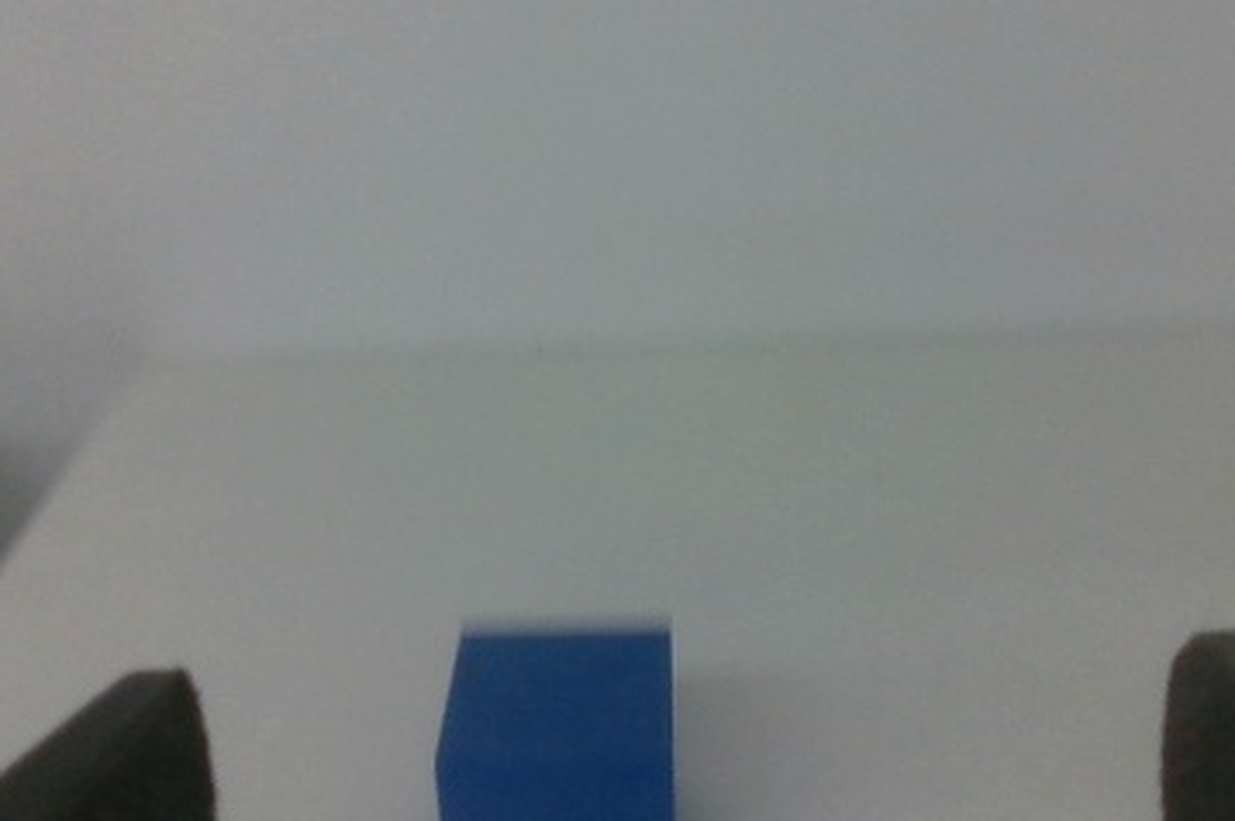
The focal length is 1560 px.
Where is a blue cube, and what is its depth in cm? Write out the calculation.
Position in the image: (560, 777)
Edges: (436, 781), (674, 777)
Size in pixels = sqrt((674 - 436)^2 + (781 - 777)^2) = 238 px
True size ≈ 4.9 cm
Depth = focal length * true size / size in pixels = 1560 * 4.9 / 238 = 32.1 cm
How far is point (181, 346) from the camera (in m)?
0.642
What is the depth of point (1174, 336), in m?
0.649
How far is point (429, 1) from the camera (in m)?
0.587
